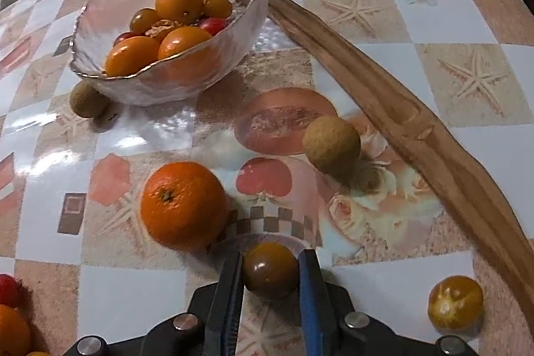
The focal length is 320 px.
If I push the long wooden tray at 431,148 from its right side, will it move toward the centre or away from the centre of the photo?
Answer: toward the centre
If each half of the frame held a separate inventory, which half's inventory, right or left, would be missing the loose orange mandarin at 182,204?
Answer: right
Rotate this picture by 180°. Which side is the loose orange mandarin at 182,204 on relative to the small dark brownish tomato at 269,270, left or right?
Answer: right
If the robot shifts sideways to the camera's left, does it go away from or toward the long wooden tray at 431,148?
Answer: away from
